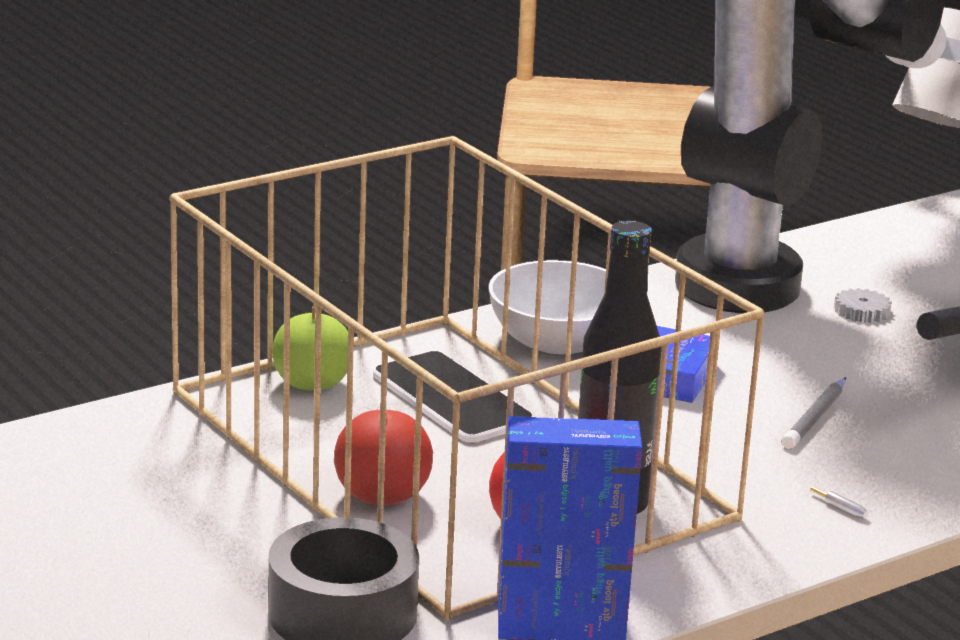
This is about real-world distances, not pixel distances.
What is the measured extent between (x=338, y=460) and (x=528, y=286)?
1.285 feet

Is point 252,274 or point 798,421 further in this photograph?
point 252,274

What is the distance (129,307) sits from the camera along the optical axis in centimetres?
425.8

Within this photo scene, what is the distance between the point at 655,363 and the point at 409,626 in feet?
0.933

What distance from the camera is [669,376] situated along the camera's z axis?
6.485 feet

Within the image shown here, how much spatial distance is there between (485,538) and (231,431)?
0.250 m

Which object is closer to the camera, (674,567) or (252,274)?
(674,567)

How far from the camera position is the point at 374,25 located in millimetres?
5807

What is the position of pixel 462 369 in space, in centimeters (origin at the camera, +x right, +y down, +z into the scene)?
(-1.5, 4.3, 200.0)

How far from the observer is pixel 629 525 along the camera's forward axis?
1596mm

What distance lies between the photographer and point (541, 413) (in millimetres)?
1950

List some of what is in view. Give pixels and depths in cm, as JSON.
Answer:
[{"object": "bowl", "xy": [550, 303], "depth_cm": 211.4}, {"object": "plug", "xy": [842, 503], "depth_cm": 181.8}]

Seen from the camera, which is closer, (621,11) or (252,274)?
(252,274)

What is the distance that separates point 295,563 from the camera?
1.657 meters

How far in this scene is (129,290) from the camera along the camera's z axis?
170.27 inches

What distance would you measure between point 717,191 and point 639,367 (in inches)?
17.07

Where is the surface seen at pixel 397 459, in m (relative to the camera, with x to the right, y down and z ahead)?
(-0.063, 0.106, 1.760)

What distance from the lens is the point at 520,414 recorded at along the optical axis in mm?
1929
